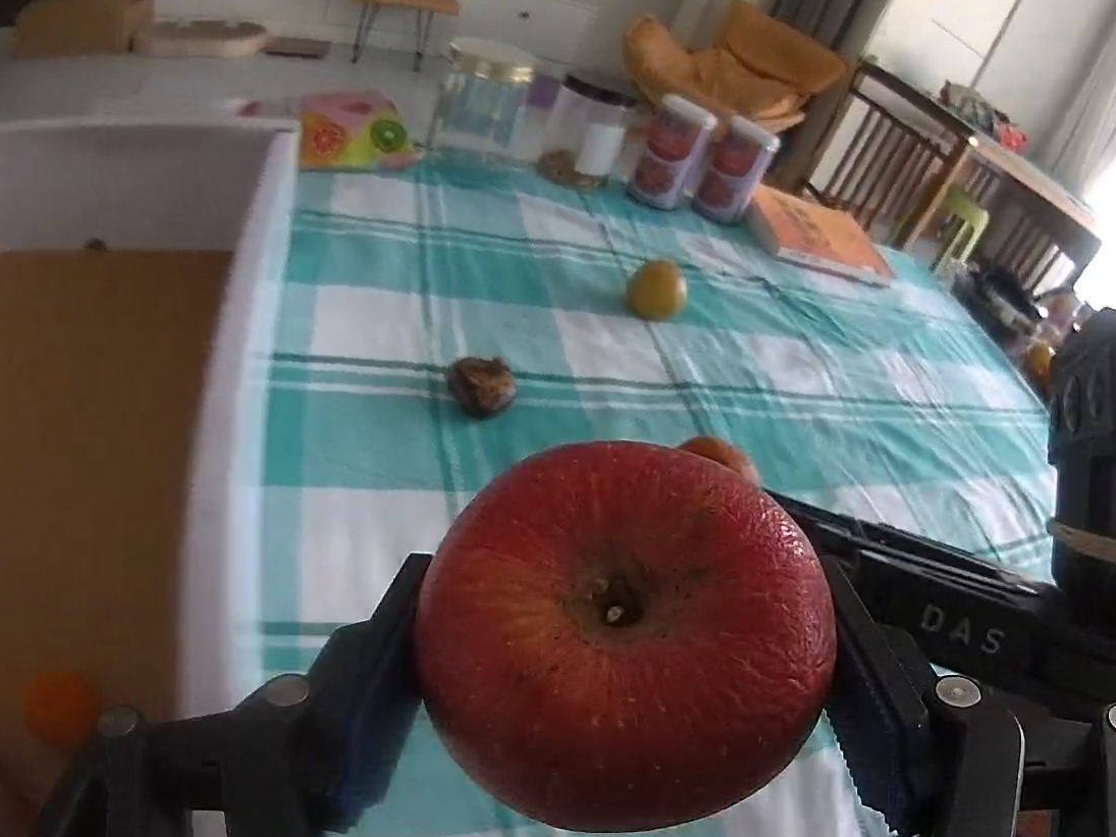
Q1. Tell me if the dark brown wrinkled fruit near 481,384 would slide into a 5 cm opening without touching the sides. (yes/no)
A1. yes

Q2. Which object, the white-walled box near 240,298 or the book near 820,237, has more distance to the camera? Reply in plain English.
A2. Of the white-walled box near 240,298 and the book near 820,237, the more distant from the viewpoint is the book.

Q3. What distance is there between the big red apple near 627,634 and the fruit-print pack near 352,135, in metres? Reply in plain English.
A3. The vector from the big red apple near 627,634 to the fruit-print pack near 352,135 has a length of 0.562 m.

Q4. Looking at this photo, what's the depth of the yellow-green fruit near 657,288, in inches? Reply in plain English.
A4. The camera sees the yellow-green fruit near 657,288 at a depth of 19.5 in.

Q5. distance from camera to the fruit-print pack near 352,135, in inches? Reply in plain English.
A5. The camera sees the fruit-print pack near 352,135 at a depth of 20.0 in.

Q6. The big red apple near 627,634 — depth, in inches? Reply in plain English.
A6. Looking through the camera, the big red apple near 627,634 is about 3.3 in away.

